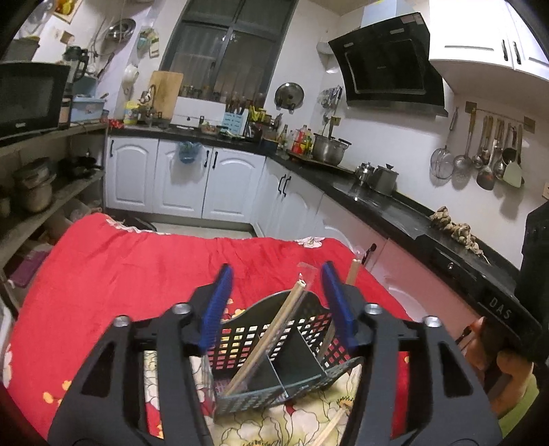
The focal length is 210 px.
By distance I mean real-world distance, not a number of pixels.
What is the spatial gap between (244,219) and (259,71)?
1.534m

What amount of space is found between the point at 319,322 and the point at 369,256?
449 mm

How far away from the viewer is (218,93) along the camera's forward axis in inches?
70.35

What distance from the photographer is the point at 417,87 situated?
80.0cm

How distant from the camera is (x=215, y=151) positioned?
144.4 cm

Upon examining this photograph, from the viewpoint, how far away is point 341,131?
1.642 metres

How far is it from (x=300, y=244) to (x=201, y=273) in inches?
13.28

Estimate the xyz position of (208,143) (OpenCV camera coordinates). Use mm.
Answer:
(-474, -540, 1399)

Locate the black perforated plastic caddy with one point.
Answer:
(275,347)

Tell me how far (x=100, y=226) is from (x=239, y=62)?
82.68 inches

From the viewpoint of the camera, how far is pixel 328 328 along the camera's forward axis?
9.81 inches

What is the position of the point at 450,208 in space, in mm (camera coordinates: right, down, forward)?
(873, -49, 779)

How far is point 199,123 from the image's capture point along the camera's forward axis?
69.70 inches

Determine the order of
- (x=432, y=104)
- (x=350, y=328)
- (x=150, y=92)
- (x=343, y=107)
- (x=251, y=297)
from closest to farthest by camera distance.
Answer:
(x=350, y=328) < (x=251, y=297) < (x=432, y=104) < (x=150, y=92) < (x=343, y=107)

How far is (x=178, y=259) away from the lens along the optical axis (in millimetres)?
413

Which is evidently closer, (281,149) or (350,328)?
(350,328)

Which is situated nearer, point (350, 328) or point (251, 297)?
point (350, 328)

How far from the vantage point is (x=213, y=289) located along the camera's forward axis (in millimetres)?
93
